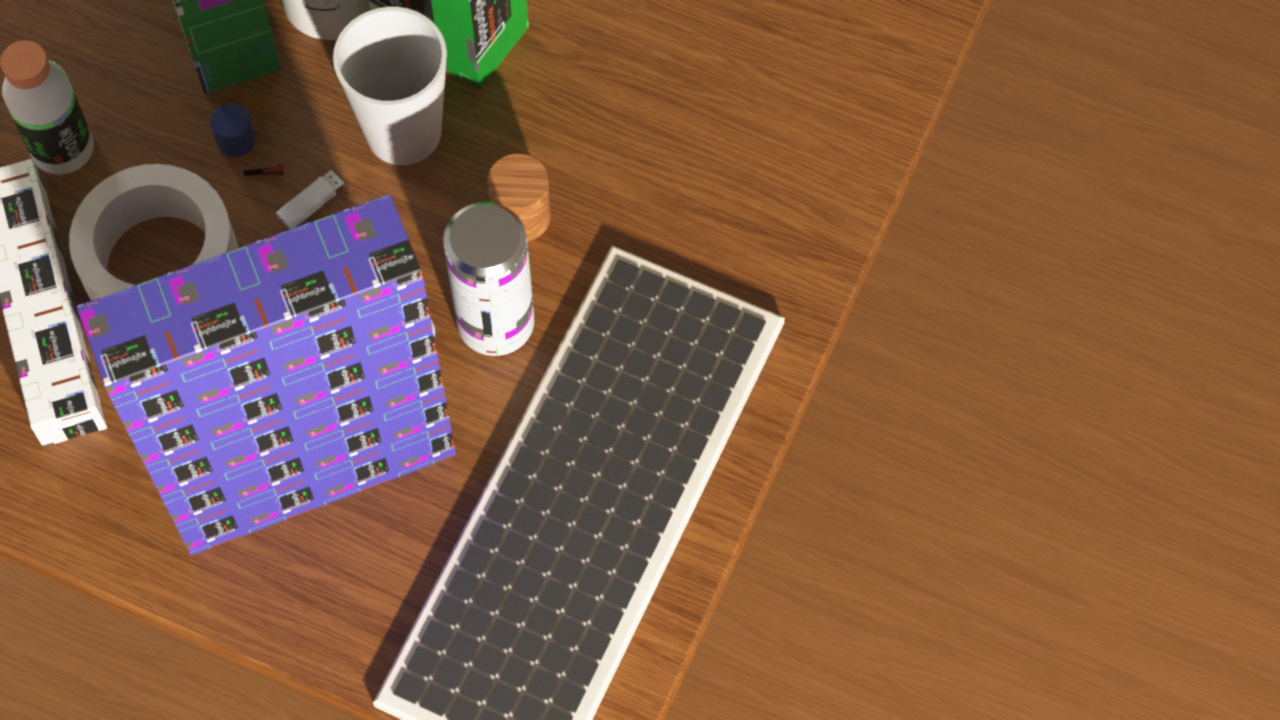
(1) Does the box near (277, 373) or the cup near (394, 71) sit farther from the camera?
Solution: the cup
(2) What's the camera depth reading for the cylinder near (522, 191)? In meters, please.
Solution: 1.66 metres
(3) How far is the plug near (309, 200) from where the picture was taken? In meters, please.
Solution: 1.71 metres
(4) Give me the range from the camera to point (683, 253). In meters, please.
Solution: 1.70 metres
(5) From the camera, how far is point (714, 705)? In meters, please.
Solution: 2.46 metres
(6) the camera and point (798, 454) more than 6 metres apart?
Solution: no
